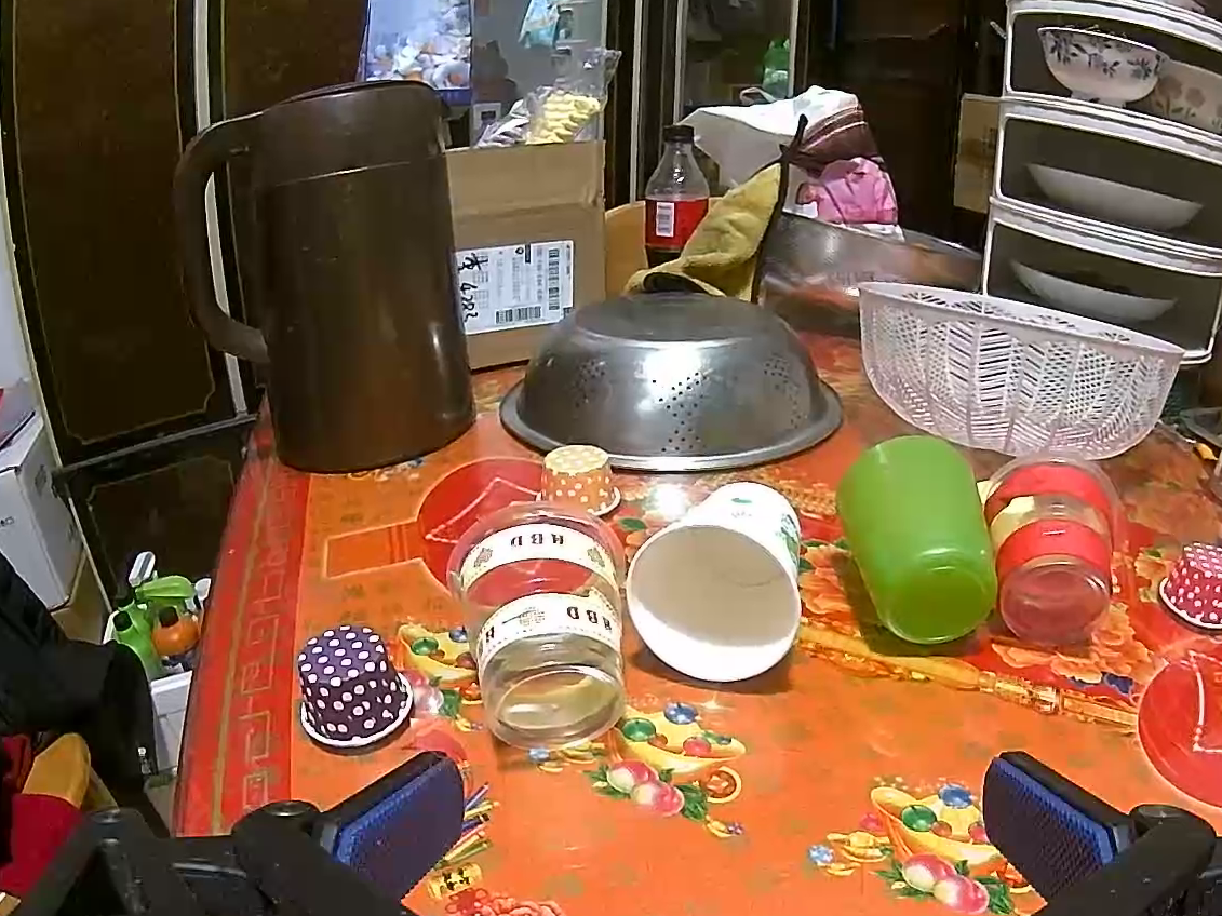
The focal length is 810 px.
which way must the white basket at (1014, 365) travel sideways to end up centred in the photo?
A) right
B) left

B

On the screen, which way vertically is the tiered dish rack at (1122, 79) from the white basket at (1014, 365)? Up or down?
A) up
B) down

A

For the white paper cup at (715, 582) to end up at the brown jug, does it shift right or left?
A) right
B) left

B

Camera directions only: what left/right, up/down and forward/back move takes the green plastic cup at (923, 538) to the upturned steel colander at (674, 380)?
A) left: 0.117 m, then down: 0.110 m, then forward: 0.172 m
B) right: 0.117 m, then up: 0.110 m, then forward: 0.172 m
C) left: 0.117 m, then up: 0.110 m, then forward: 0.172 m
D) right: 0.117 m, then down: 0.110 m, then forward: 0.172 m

C

